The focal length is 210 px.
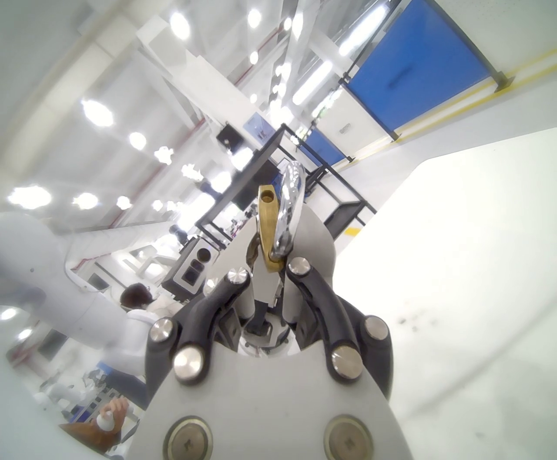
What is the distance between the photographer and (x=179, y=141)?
490.4 centimetres

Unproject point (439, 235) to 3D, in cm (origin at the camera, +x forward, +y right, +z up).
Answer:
(36.5, 29.4, -2.6)

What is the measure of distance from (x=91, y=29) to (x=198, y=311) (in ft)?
12.662

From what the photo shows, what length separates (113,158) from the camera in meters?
3.801

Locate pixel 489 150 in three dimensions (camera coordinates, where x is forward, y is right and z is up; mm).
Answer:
(402, 441, 144)

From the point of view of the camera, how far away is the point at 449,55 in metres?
1.682

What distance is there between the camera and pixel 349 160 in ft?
12.791

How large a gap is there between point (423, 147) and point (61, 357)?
266.27 inches

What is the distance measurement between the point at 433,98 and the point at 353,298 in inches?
106.06

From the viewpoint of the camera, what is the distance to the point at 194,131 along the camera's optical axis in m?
4.824

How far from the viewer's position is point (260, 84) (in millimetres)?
4895

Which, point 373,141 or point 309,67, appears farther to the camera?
point 309,67

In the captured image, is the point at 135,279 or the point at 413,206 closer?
the point at 413,206

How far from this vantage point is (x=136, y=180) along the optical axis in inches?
183.74

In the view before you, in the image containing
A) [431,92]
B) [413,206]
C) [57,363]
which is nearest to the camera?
[413,206]

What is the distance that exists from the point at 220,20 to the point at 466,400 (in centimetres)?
487.9

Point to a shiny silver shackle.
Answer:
[289,195]

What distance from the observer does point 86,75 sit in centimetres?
252.3
